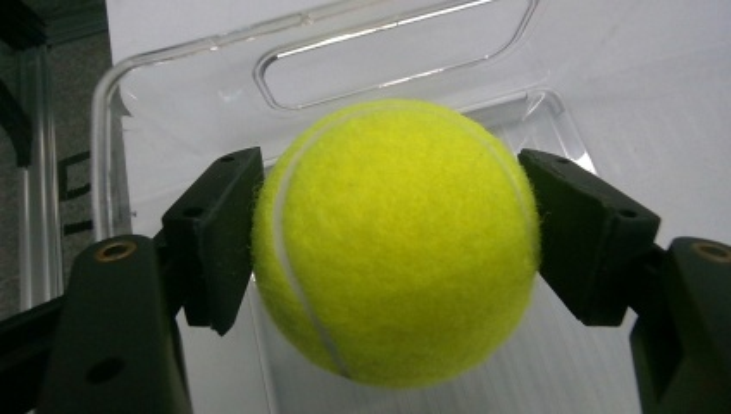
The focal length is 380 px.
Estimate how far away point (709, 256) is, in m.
0.07
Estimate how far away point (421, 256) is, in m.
0.08
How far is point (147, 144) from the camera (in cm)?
17.4
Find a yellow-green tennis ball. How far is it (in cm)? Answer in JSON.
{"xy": [397, 218], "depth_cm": 7.8}
